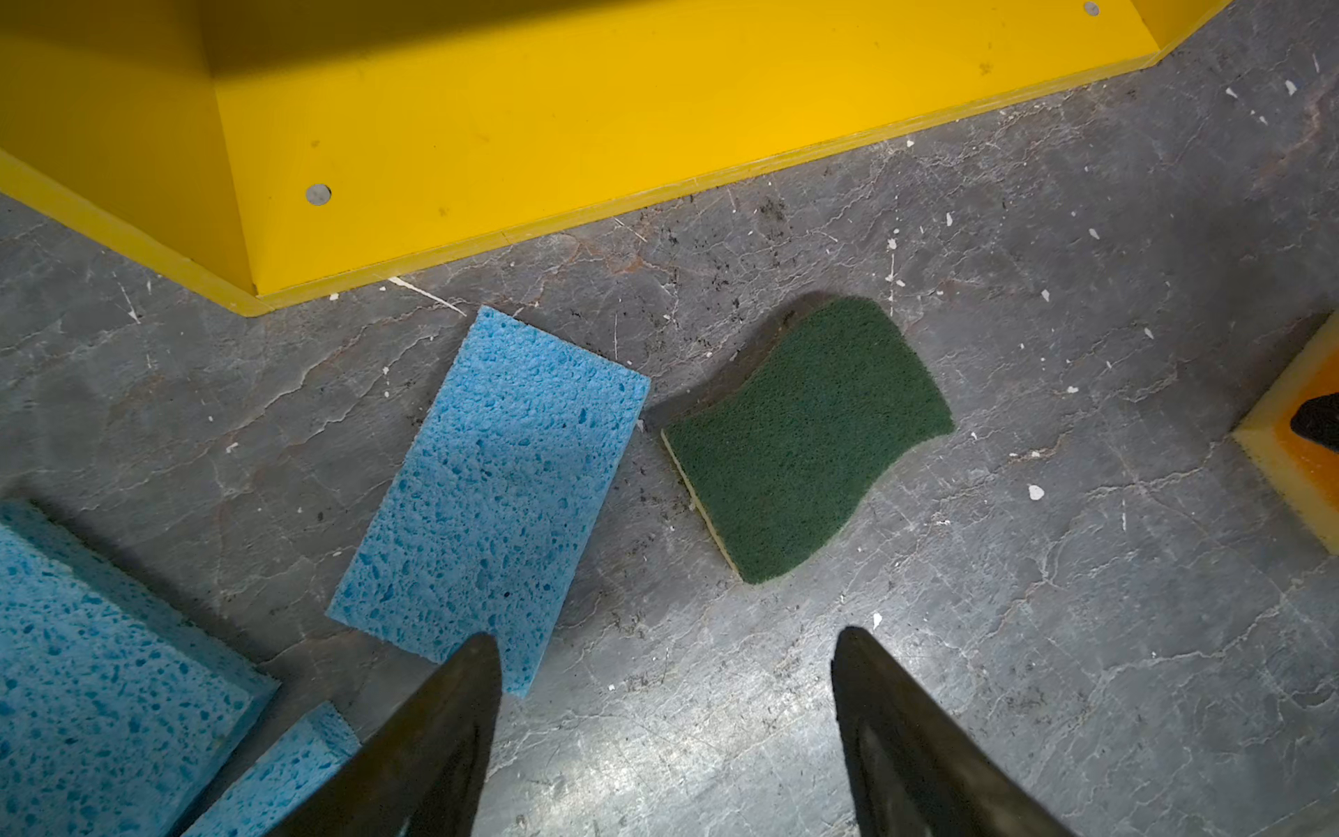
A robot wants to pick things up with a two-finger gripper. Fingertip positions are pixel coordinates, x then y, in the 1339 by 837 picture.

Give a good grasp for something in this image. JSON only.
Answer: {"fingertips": [[407, 444], [611, 534]]}

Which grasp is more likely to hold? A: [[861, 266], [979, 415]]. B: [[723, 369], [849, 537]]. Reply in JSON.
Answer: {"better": "B", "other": "misses"}

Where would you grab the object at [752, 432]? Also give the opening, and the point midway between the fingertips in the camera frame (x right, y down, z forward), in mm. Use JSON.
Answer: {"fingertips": [[737, 349], [863, 525]], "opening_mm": 90, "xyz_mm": [58, 14, 207]}

